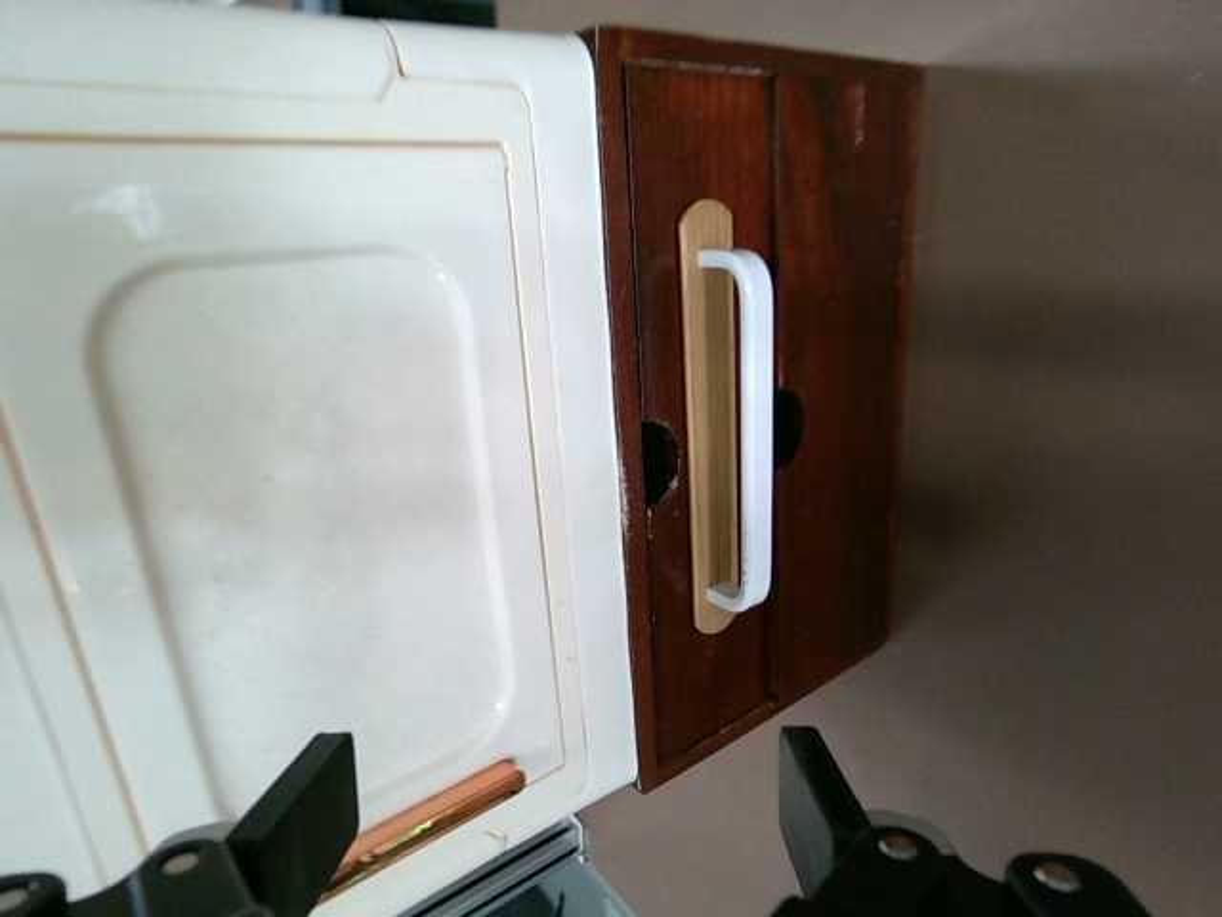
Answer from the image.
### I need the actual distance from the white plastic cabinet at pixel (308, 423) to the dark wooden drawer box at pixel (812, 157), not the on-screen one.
I get 25 cm.

